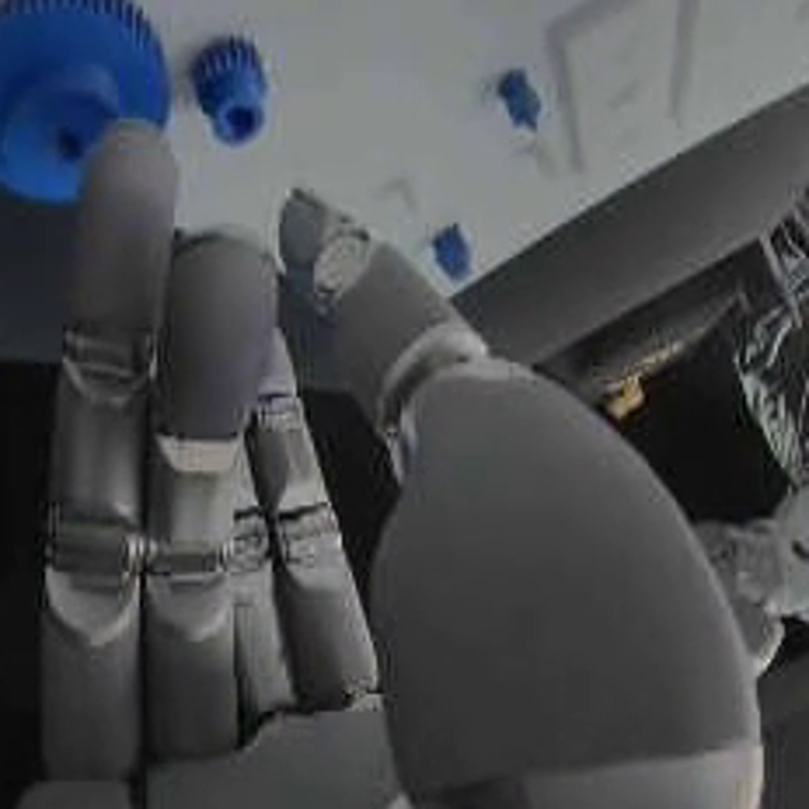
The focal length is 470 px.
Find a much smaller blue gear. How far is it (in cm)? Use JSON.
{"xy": [228, 81], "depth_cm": 11.2}
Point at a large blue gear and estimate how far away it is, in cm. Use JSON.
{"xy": [61, 88], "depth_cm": 8.9}
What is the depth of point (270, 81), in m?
0.14
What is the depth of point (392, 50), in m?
0.14
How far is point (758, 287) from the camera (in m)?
1.03
